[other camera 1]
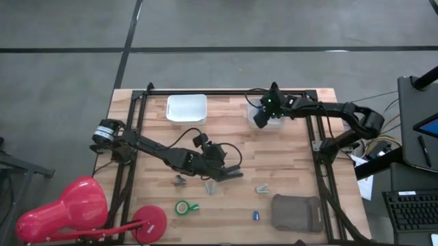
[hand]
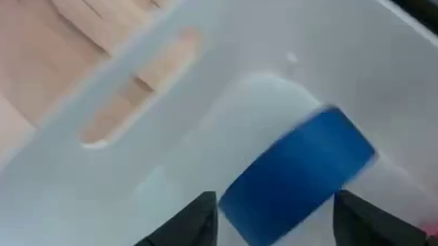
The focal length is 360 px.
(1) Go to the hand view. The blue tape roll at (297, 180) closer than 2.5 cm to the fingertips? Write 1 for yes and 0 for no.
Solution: 1
